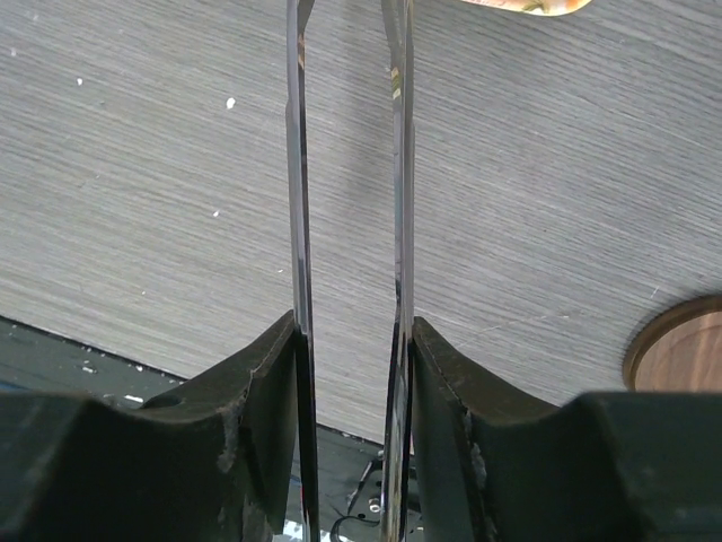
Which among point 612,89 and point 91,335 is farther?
point 91,335

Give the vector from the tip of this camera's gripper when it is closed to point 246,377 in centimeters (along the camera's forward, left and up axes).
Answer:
(-6.1, 2.1, -0.4)

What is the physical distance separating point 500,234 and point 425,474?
17.0 centimetres

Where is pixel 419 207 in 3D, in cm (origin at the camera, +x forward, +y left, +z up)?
(24.1, -3.1, 3.4)

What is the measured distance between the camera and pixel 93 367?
0.309m

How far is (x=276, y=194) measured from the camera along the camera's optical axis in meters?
0.246

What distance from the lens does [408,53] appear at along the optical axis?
0.208 meters

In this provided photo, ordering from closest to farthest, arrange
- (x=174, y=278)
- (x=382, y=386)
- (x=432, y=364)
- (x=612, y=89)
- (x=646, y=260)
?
(x=432, y=364) < (x=612, y=89) < (x=646, y=260) < (x=174, y=278) < (x=382, y=386)

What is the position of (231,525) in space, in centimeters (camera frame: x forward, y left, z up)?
(7.5, 2.2, -4.3)

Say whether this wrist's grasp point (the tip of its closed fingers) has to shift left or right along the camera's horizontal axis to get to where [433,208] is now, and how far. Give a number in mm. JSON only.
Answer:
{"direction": "right", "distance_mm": 41}

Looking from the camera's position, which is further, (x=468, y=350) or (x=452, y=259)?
(x=468, y=350)

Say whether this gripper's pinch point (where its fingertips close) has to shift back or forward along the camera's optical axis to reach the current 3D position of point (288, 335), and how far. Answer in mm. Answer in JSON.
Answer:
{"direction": "back", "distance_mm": 29}

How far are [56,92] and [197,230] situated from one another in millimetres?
100

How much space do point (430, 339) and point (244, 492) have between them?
0.060 metres

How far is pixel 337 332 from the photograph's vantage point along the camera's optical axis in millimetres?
282

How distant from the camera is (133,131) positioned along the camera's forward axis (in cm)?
23.7

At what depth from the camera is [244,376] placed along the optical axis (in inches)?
3.52

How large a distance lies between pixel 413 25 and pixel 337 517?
351mm

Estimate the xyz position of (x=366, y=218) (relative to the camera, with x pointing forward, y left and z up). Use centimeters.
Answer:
(24.7, -0.2, 2.9)

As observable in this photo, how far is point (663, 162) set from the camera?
0.221 m

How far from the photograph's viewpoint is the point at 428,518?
99 millimetres

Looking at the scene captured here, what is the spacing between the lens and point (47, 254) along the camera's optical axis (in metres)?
0.274

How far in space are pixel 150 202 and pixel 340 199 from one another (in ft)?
0.362

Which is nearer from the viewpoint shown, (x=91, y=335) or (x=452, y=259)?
(x=452, y=259)

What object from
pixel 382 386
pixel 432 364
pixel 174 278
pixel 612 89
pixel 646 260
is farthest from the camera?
pixel 382 386

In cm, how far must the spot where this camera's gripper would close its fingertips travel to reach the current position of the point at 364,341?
13.6

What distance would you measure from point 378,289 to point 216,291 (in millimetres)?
102
